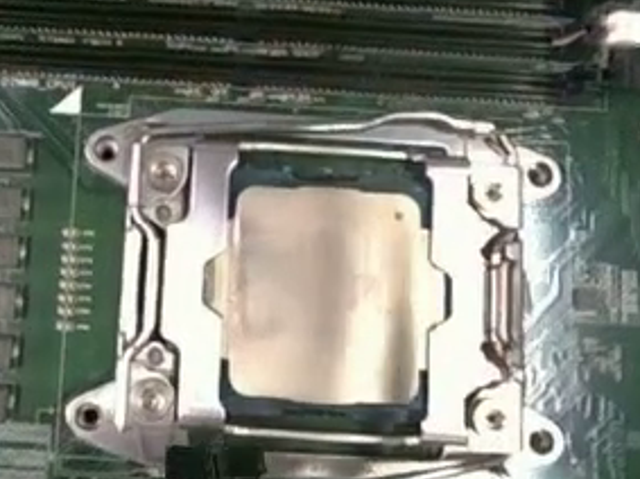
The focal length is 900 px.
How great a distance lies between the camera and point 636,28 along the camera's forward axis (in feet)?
0.629

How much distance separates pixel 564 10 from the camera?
20.4 cm

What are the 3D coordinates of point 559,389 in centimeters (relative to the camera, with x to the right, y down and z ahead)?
(4.9, 3.1, 20.3)

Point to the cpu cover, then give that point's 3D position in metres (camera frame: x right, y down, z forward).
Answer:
[161,256], at (-0.033, 0.004, 0.184)

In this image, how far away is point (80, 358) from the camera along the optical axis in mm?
184

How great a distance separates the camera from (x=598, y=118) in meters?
0.209

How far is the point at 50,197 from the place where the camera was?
184 millimetres

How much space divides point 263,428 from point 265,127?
0.062 meters

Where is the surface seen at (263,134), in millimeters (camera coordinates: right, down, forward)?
(-12, -22, 192)

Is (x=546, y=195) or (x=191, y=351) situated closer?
(x=191, y=351)

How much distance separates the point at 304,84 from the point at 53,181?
0.058m

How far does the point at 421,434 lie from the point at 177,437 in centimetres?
4.9

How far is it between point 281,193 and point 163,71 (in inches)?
1.45

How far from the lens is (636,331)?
0.208 metres

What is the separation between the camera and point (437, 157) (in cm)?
19.6

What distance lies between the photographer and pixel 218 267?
0.184m
